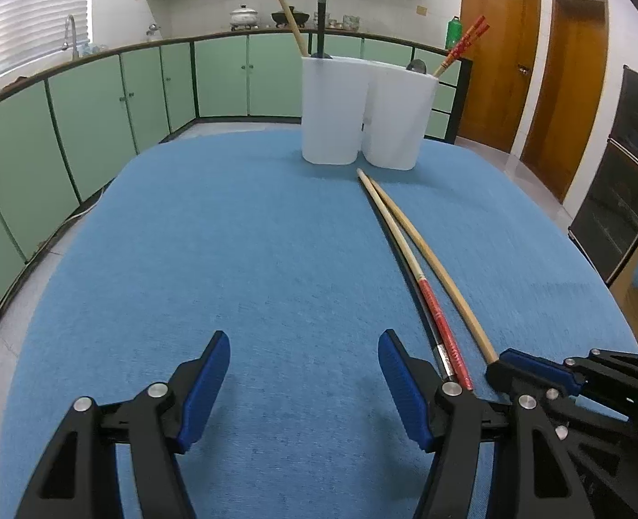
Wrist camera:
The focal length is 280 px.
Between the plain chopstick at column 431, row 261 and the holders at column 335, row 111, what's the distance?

17.7cm

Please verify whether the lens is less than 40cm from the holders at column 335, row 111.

yes

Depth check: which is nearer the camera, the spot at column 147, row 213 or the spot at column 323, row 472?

the spot at column 323, row 472

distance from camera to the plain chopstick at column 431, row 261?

19.6cm

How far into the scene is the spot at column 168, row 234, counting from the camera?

19.9cm

